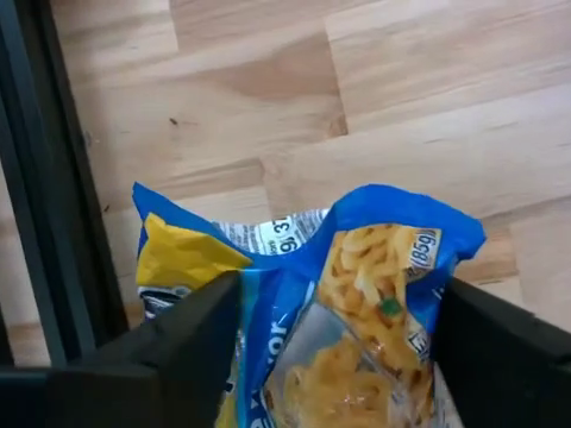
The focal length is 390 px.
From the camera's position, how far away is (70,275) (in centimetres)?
13.7

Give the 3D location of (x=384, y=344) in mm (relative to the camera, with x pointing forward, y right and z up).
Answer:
(80, 21, -27)

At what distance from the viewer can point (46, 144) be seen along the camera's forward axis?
0.136 metres

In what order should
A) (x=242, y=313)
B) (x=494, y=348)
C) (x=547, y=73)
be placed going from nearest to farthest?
(x=494, y=348) → (x=242, y=313) → (x=547, y=73)

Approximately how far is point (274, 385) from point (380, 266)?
3.6 cm

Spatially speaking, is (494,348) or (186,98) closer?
(494,348)

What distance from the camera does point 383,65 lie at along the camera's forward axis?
5.43 inches

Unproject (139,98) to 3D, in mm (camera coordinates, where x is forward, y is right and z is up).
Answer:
(150, -56, 45)

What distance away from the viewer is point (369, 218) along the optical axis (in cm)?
8.7

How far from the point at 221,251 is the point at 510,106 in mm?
112

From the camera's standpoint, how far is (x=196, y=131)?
14.8 cm

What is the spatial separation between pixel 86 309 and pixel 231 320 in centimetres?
7.4

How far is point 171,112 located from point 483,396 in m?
0.134

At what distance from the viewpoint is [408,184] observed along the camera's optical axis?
0.456 ft

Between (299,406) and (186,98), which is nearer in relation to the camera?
(299,406)

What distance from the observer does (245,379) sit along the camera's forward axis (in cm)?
9.0

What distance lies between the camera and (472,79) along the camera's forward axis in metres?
0.134

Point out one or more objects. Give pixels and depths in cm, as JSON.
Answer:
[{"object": "bag", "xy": [269, 287], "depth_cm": 9.1}]
